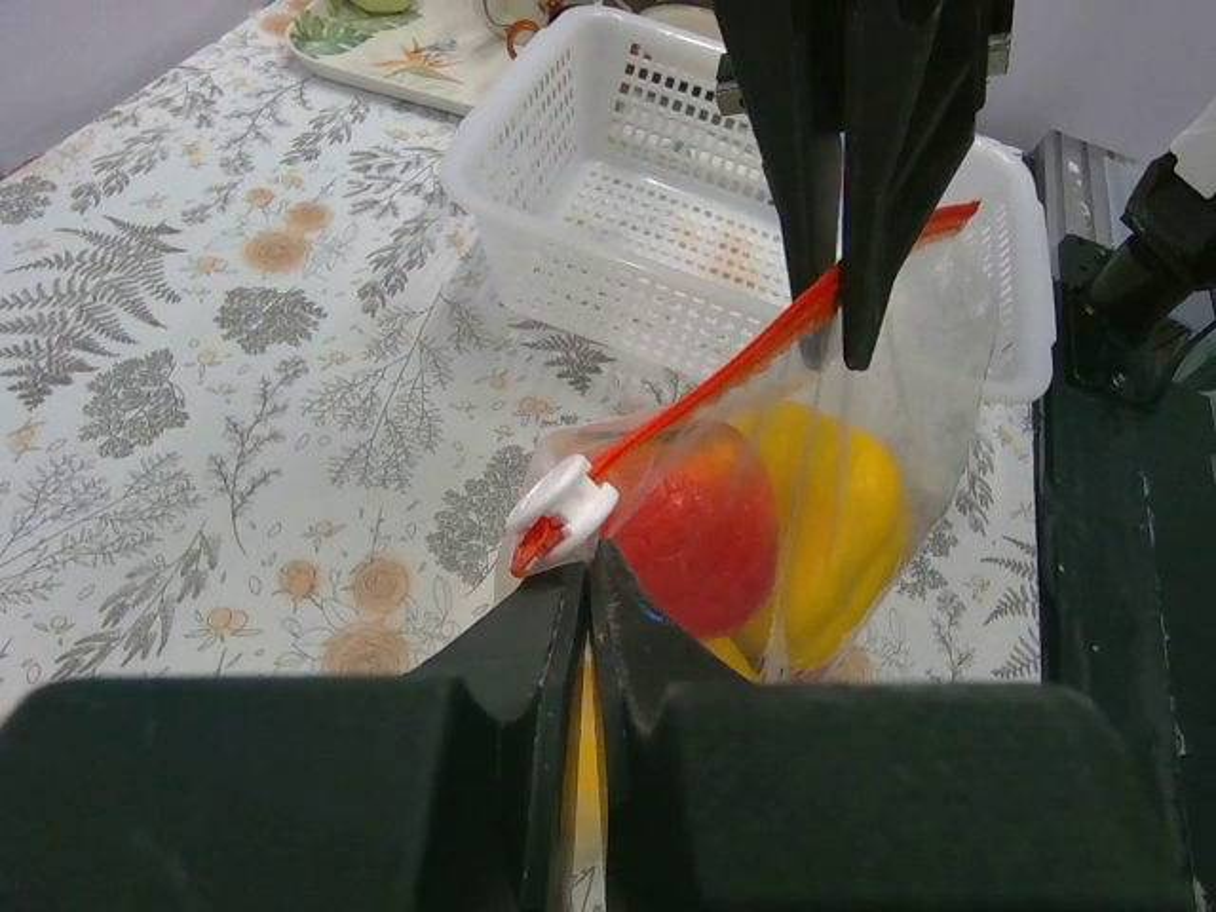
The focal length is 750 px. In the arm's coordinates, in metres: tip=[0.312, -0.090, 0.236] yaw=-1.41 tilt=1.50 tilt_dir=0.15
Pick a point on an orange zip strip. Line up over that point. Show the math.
Orange zip strip: pixel (812, 308)
Spot straight below the gripper: (586, 553)
Gap right in the image: about 0.049 m
Gap up in the image: about 0.058 m
Image right, in the arm's axes = (cos(yaw), sin(yaw)) = (cos(-1.41), sin(-1.41)) = (0.160, -0.987)
Image up, in the arm's axes = (-sin(yaw), cos(yaw)) = (0.987, 0.160)
Move = gap right * image right + gap up * image up = 0.049 * (0.160, -0.987) + 0.058 * (0.987, 0.160) = (0.065, -0.039) m
New position = tip + move = (0.312, -0.090) + (0.065, -0.039) = (0.377, -0.129) m
Length of the move = sqrt(0.065^2 + (-0.039)^2) = 0.076 m
Lined up already (within 0.02 m)? 0.076 >= 0.02, so no
